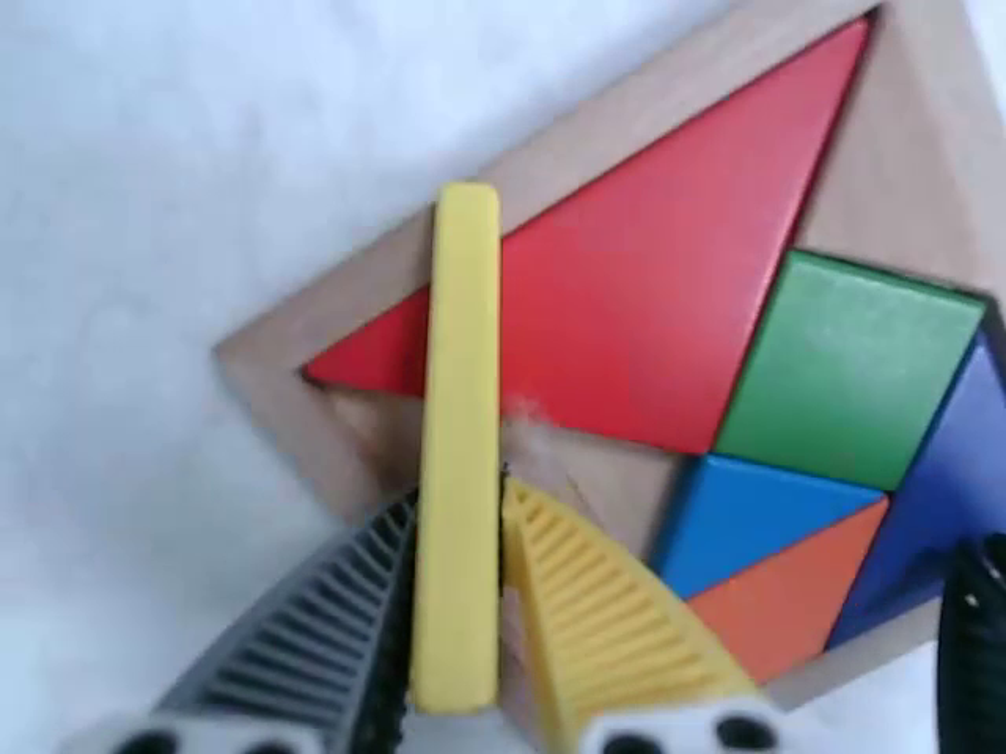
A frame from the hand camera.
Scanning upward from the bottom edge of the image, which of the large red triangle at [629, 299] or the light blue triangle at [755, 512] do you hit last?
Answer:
the large red triangle
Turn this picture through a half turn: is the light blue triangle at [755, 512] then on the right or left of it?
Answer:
left
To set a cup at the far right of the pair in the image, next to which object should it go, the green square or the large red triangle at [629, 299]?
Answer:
the green square
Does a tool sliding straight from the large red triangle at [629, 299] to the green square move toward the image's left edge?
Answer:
no
